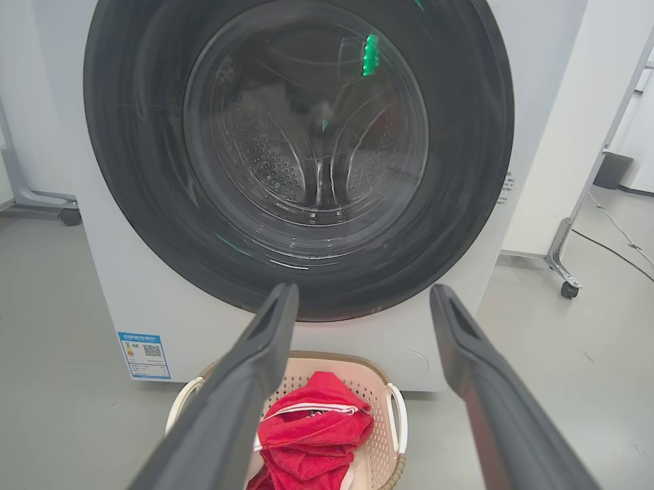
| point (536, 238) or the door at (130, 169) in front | door at (130, 169) |
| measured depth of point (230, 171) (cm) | 46.7 |
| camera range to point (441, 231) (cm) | 41.2 |
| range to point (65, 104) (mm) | 402 |
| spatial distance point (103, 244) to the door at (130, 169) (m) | 0.131 |
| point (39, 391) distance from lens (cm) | 52.2 |
